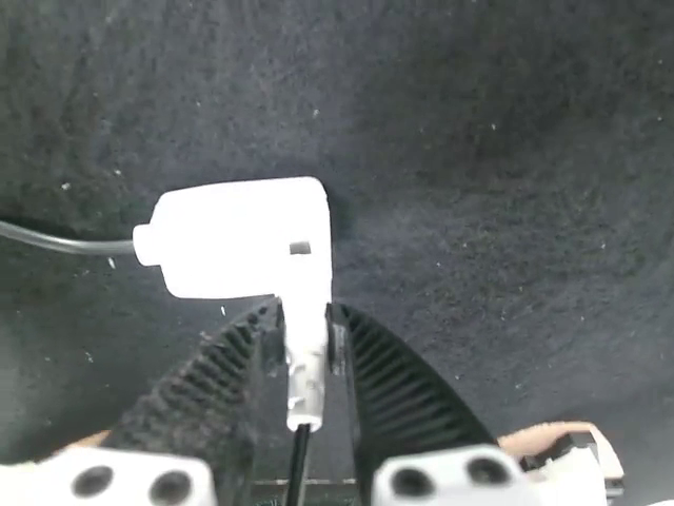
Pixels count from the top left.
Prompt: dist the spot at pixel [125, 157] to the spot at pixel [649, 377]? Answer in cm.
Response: 23.2 cm.

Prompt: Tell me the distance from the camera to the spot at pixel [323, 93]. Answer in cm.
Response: 12.6 cm.

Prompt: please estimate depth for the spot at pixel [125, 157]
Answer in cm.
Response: 13.3 cm.

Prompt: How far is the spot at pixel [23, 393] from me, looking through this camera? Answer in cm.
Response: 19.7 cm.

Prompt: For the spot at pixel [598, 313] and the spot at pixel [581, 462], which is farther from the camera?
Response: The spot at pixel [581, 462].

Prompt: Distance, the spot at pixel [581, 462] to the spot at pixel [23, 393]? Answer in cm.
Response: 26.5 cm.

